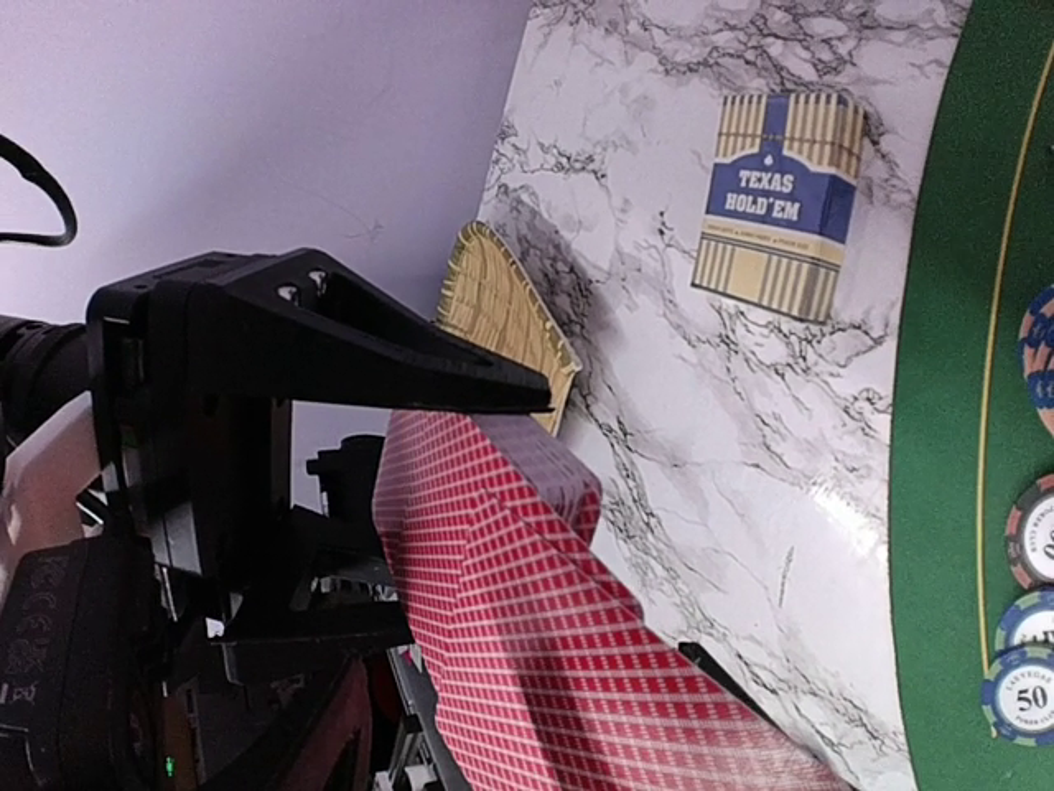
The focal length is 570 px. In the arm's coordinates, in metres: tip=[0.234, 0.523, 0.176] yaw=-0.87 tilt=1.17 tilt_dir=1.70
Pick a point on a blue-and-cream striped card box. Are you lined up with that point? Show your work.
Blue-and-cream striped card box: at (788, 147)
Going straight down, the gripper lands at: (519, 679)
Gap right in the picture ≈ -0.029 m (measured parallel to the ground, though from here the point appears right of the landing spot)
Gap up in the picture ≈ 0.154 m
Picture right, in the arm's axes = (cos(yaw), sin(yaw)) = (cos(-0.87), sin(-0.87)) = (0.645, -0.764)
Picture up, in the arm's axes = (-sin(yaw), cos(yaw)) = (0.764, 0.645)
Move = gap right × picture right + gap up × picture up = -0.029 × (0.645, -0.764) + 0.154 × (0.764, 0.645) = (0.099, 0.121) m
New position = tip + move = (0.234, 0.523) + (0.099, 0.121) = (0.333, 0.644) m
Distance to move = √(0.099² + 0.121²) = 0.156 m
Lined up (within 0.02 m)? 0.156 ≥ 0.02, so no
